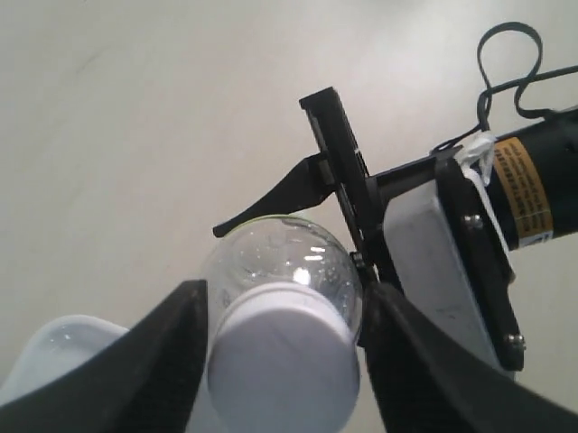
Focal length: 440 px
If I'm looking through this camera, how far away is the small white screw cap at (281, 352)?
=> around 4.5 in
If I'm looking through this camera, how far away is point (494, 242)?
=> around 7.0 in
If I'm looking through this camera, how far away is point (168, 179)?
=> around 13.9 in
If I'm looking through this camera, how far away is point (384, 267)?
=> around 7.9 in
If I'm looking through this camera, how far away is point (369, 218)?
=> around 8.4 in
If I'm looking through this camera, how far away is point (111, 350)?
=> around 3.2 in
